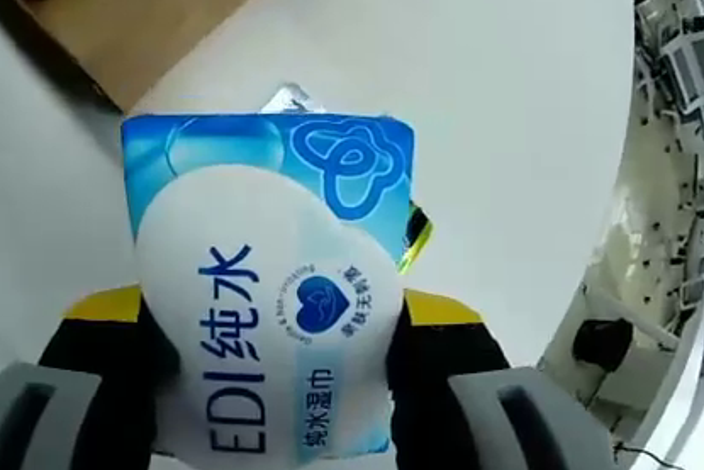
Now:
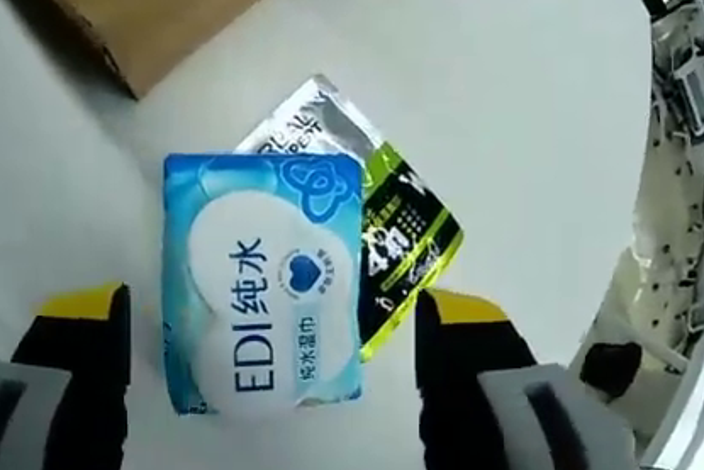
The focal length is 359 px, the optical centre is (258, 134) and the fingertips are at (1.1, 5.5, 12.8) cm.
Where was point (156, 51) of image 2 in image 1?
[135, 70]
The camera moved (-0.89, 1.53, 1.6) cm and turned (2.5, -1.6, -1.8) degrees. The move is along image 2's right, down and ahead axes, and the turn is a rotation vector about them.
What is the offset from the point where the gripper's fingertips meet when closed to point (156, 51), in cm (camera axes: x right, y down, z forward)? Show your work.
In image 1: (135, 70)
Lens distortion: small
With the camera's turn undone = (135, 70) rotated by (-2.5, 1.6, 1.8) degrees = (149, 83)
Parallax in y = 83 − 51 = 32 px
Pixels from centre = 83 − 134 = -51 px
Depth = (focal length × move down − pixels from centre × move ahead) / parallax = (359 × 1.53 − (-51) × 1.6) / 32 = (549.27 − (-81.6)) / 32 = 630.87 / 32 = 19.7 cm
Right of the camera ≈ -5.8 cm
Down from the camera ≈ -4.8 cm
Offset = (right, down, depth) − fingertips = (-5.8, -4.8, 19.7) − (1.1, 5.5, 12.8) = (-6.9, -10.3, 6.9) cm
Between the fingers? no
